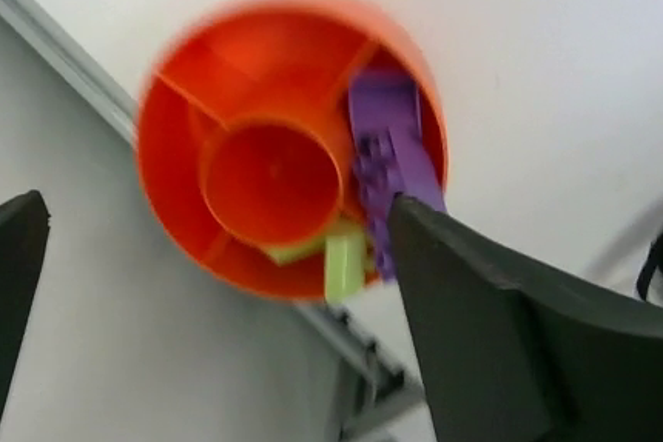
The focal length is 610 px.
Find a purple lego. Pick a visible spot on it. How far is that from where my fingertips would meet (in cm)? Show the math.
Where the fingertips would meet: at (215, 213), depth: about 14.9 cm
Purple lego: at (393, 164), depth: about 26.9 cm
Forward = object depth - fingertip depth = 26.9 - 14.9 = 12.0 cm
Right of the fingertips: about 7.4 cm
Down from the fingertips: about -0.7 cm
Straight-line distance = sqrt(forward^2 + right^2 + down^2) = sqrt(12.0^2 + 7.4^2 + (-0.7)^2) = 14.1 cm
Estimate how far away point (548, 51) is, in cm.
32.0
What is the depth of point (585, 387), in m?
0.067
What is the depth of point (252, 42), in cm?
34.2
